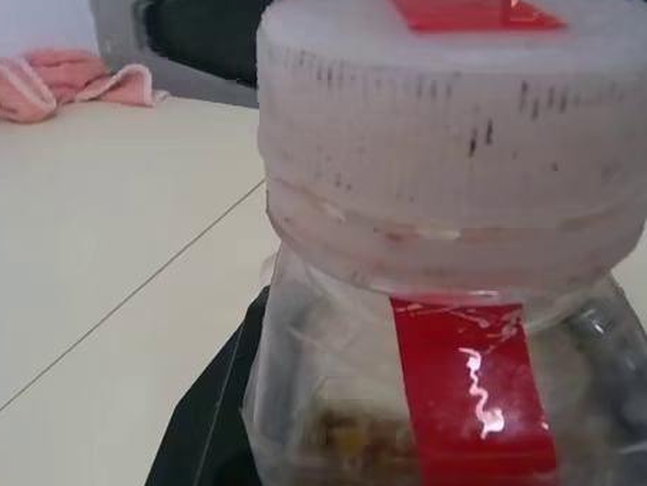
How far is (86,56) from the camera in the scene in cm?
79.4

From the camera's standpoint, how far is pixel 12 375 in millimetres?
336

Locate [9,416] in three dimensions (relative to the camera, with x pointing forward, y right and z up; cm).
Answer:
(31.1, -16.4, -9.2)

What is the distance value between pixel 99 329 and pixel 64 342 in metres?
0.02

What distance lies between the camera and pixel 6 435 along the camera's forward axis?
0.984 feet

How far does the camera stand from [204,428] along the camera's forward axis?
2.53 inches

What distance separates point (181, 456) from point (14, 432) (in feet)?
0.94

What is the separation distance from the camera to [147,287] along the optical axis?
402 millimetres

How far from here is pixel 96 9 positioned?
847mm

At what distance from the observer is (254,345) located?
0.07 meters

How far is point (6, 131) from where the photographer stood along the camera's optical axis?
682 millimetres

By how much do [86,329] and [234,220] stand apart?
15.2cm

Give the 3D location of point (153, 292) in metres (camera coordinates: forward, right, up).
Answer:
(0.397, -0.115, -0.034)

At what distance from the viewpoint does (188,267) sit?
42.0cm

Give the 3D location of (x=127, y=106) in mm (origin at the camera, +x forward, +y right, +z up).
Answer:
(748, -249, 176)
